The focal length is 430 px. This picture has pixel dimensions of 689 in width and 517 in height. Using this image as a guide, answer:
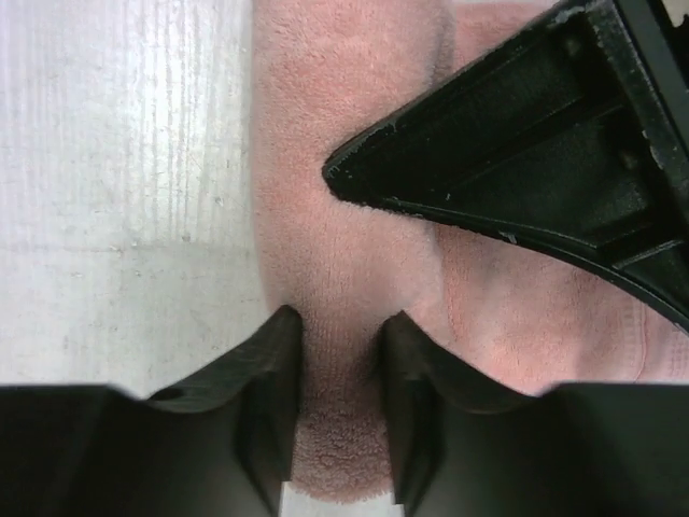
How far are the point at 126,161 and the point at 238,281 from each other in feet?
0.216

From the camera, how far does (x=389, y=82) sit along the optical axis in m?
0.133

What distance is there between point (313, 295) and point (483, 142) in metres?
0.067

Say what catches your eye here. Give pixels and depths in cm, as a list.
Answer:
- pink towel (345, 269): 13.4 cm

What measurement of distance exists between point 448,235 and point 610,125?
0.083 meters

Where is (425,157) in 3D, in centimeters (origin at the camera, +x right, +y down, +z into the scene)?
(2.3, -2.7, 11.7)

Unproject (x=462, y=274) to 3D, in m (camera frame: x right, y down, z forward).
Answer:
(0.051, 0.007, 0.181)

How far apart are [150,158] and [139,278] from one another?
0.162 feet

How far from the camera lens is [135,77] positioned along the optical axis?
0.537 feet

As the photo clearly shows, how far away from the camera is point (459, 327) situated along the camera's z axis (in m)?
0.184

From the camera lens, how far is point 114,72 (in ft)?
0.533

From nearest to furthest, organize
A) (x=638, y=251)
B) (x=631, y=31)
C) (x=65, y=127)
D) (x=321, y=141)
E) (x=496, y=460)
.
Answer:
(x=496, y=460)
(x=631, y=31)
(x=638, y=251)
(x=321, y=141)
(x=65, y=127)

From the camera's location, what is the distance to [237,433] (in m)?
0.065

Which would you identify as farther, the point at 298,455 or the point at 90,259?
the point at 90,259

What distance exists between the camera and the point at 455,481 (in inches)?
2.39

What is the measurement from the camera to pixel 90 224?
170 millimetres

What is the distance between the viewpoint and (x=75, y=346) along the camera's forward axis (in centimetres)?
17.6

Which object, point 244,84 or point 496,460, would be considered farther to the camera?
point 244,84
